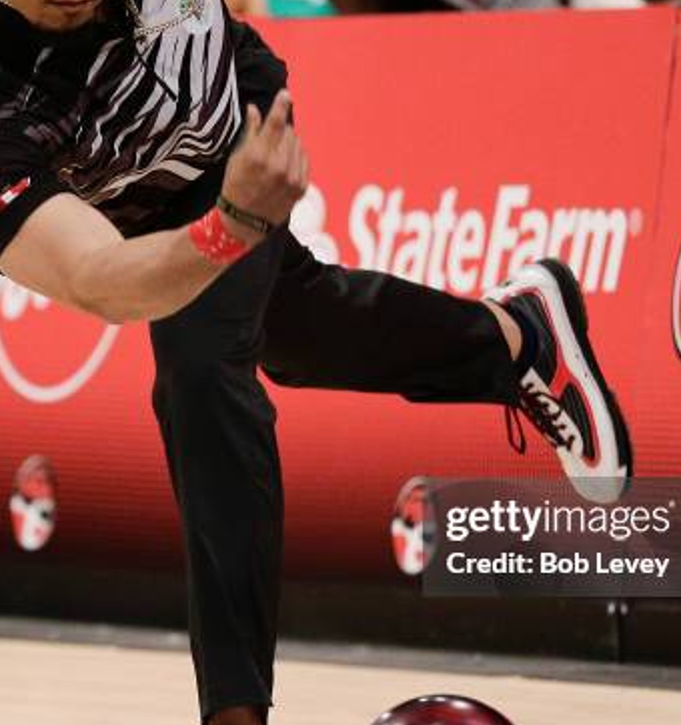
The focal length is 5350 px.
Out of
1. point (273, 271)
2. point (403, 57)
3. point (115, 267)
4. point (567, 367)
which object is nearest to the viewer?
point (115, 267)

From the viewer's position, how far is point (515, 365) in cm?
1325

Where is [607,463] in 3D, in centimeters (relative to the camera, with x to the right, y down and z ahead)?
(72, 27, 1434)

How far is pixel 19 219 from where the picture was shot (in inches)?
379

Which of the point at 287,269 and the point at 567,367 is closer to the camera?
the point at 287,269

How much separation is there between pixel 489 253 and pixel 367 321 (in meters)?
4.08

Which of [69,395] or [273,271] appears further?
[69,395]

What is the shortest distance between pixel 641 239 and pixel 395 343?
3368 mm

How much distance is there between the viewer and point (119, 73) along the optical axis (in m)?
10.3

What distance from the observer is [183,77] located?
415 inches

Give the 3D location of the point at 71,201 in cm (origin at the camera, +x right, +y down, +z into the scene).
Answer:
(-48, -29, 959)

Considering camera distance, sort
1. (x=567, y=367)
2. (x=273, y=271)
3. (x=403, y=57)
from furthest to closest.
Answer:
(x=403, y=57) > (x=567, y=367) > (x=273, y=271)

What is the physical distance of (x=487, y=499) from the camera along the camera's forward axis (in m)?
15.7

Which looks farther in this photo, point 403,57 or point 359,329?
point 403,57

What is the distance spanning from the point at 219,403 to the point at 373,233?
5987 millimetres

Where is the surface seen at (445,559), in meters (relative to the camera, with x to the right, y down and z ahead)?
(0.31, 0.59, 15.92)

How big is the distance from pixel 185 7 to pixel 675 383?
4788 millimetres

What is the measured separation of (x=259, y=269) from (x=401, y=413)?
5.44 metres

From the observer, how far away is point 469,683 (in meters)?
15.0

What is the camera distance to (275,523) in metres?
10.7

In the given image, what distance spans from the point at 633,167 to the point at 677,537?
45.2 inches

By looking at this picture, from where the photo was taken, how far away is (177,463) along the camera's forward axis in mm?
10619

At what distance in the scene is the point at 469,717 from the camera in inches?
350
